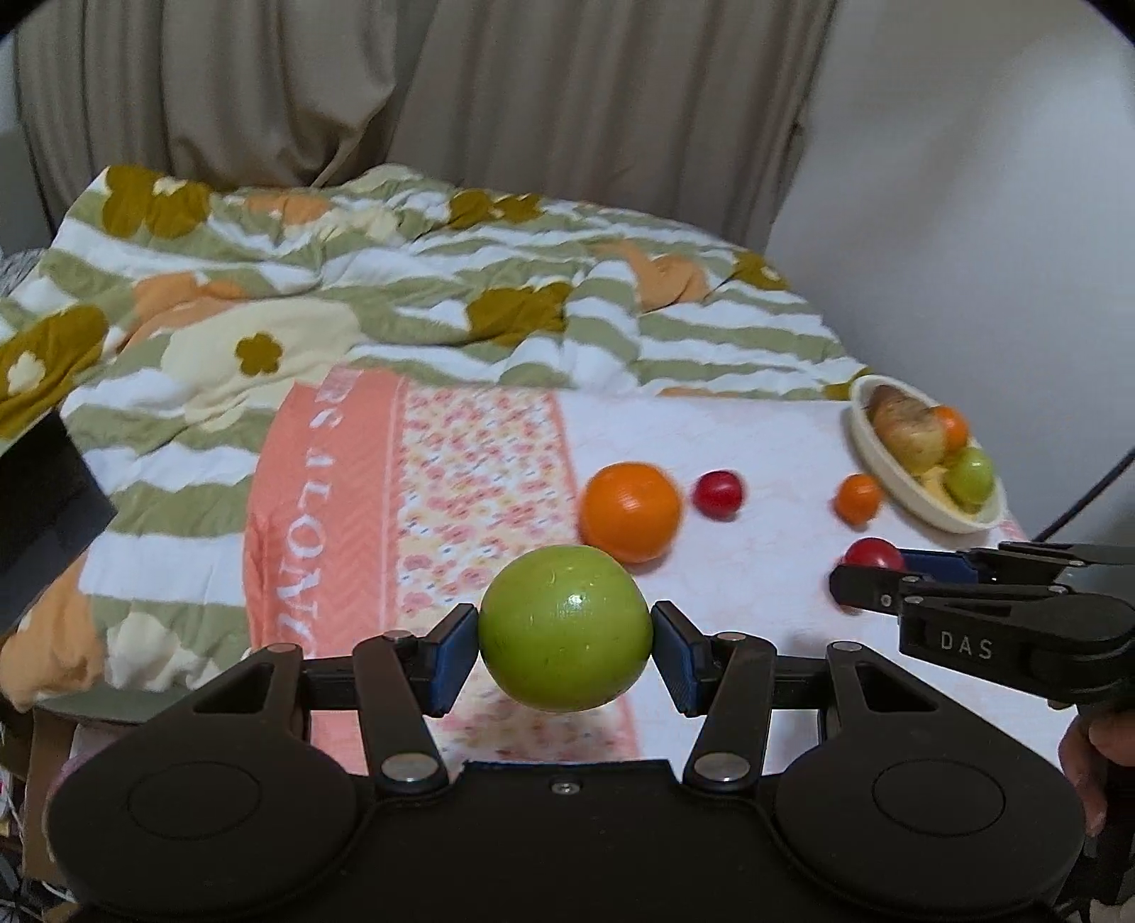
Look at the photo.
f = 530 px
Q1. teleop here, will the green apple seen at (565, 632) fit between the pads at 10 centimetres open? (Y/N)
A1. Y

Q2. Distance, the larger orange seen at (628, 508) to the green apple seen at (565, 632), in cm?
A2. 15 centimetres

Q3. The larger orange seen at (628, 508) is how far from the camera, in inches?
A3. 11 inches

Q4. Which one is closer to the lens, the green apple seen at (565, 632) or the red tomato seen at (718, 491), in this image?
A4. The green apple

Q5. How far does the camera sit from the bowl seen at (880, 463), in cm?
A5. 38 centimetres

